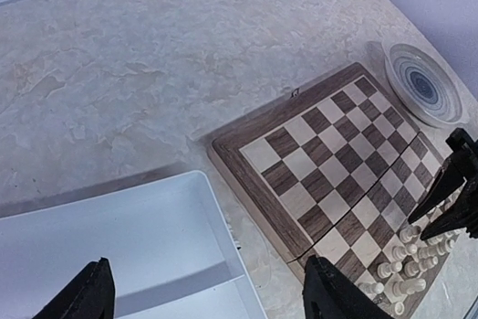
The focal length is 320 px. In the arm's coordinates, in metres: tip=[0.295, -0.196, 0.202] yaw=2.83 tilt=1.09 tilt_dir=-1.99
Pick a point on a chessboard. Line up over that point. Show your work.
Chessboard: pixel (331, 169)
Spot straight below the gripper: (163, 304)
Gap right in the picture ≈ 0.176 m
Gap up in the picture ≈ 0.132 m
Picture right, in the arm's axes = (cos(yaw), sin(yaw)) = (cos(2.83), sin(2.83)) = (-0.952, 0.307)
Picture up, in the arm's axes = (-sin(yaw), cos(yaw)) = (-0.307, -0.952)
Move = gap right × picture right + gap up × picture up = 0.176 × (-0.952, 0.307) + 0.132 × (-0.307, -0.952) = (-0.208, -0.072) m
Target = tip + move = (0.295, -0.196) + (-0.208, -0.072) = (0.087, -0.268) m
Length of the move = √((-0.208)² + (-0.072)²) = 0.220 m
Lined up before moving (within 0.02 m)? 0.220 ≥ 0.02, so no
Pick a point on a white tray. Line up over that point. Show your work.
White tray: pixel (182, 283)
Spot straight below the gripper: (163, 304)
Gap right in the picture ≈ 0.018 m
Gap up in the picture ≈ 0.020 m
Picture right, in the arm's axes = (cos(yaw), sin(yaw)) = (cos(2.83), sin(2.83)) = (-0.952, 0.307)
Picture up, in the arm's axes = (-sin(yaw), cos(yaw)) = (-0.307, -0.952)
Move = gap right × picture right + gap up × picture up = 0.018 × (-0.952, 0.307) + 0.020 × (-0.307, -0.952) = (-0.023, -0.014) m
Target = tip + move = (0.295, -0.196) + (-0.023, -0.014) = (0.272, -0.210) m
Length of the move = √((-0.023)² + (-0.014)²) = 0.027 m
Lined up before moving (within 0.02 m)? 0.027 ≥ 0.02, so no
